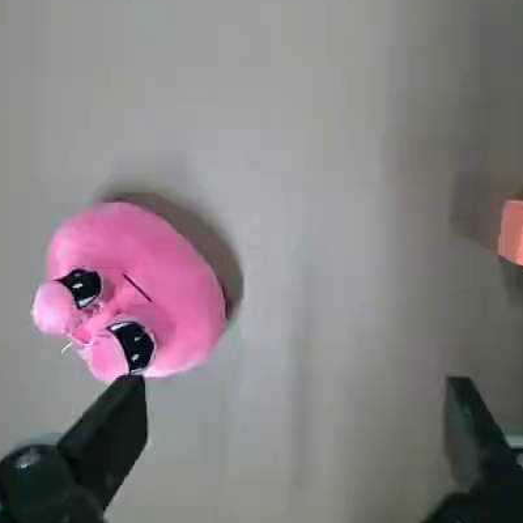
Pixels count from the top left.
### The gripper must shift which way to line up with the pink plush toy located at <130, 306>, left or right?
Left.

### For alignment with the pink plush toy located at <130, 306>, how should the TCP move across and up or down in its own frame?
It's 0.169 meters left and 0.062 meters down in the gripper's frame.

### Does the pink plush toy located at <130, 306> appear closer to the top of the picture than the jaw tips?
Yes.

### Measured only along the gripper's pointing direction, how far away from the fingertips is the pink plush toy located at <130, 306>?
Something like 0.283 meters.

